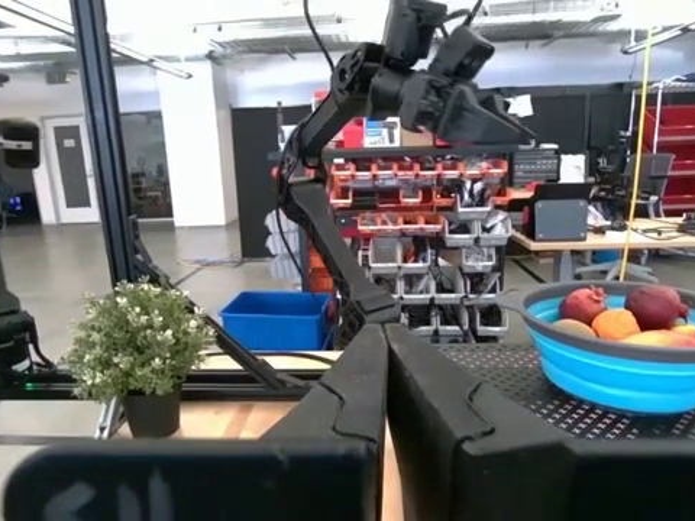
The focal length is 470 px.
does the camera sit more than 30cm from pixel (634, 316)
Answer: Yes
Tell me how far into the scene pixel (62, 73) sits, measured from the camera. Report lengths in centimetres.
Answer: 513.5cm
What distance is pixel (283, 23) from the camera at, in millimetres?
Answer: 5099mm
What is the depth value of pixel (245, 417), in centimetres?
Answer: 68.2cm
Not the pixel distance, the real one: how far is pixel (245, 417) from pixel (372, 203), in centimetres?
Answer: 183.2cm
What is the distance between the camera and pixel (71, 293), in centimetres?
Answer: 381.6cm
